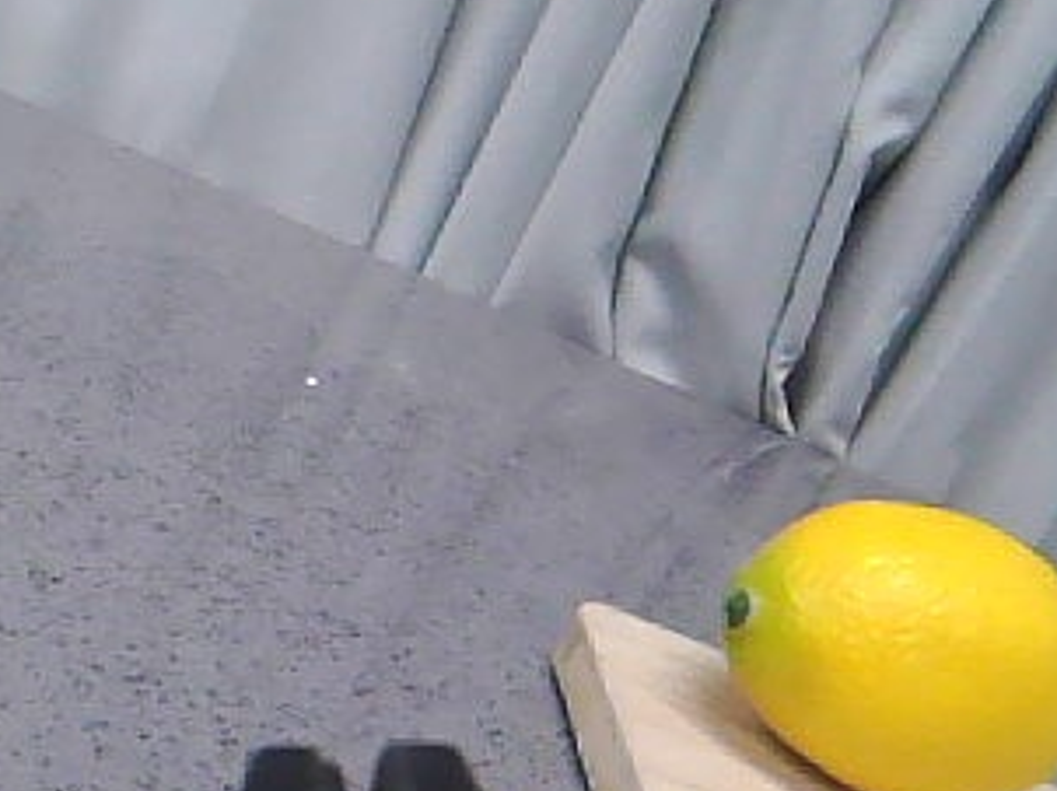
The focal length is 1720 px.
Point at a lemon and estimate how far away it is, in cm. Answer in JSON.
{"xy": [911, 652], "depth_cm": 35.7}
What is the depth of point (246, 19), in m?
0.713
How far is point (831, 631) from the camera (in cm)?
36.1
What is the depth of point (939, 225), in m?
0.723
